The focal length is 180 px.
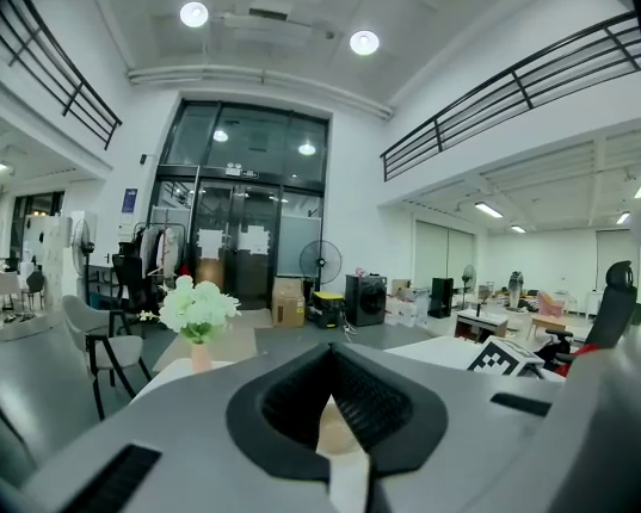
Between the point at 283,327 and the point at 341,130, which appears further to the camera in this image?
the point at 341,130

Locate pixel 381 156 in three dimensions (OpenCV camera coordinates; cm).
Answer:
(158.8, -264.9, 427.1)

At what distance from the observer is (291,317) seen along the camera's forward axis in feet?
9.633

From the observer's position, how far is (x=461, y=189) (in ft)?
9.885

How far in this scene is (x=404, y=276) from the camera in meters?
4.526

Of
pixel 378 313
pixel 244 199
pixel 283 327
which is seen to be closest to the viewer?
pixel 283 327

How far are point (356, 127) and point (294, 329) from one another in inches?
196.87

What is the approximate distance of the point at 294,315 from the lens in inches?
115.97

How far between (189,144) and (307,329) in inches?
186.98

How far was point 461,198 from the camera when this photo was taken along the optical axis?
3527 millimetres

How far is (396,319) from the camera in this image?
331.8 centimetres

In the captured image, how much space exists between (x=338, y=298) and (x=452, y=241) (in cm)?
529.7

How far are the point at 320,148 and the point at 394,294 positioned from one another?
13.886 ft

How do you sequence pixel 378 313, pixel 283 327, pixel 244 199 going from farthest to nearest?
1. pixel 244 199
2. pixel 378 313
3. pixel 283 327

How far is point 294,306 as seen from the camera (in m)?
2.954

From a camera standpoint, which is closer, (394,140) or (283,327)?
(283,327)

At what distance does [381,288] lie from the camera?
129.11 inches

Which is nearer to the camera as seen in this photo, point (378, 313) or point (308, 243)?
point (378, 313)

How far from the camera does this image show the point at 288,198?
3.935m

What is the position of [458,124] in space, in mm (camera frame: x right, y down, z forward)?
(2378, -2314, 2225)

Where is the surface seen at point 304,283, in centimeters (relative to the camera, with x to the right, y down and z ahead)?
(-34.6, 59.6, 397.6)

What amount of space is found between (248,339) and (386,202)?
388.2 centimetres

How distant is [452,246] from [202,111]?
862.7 cm
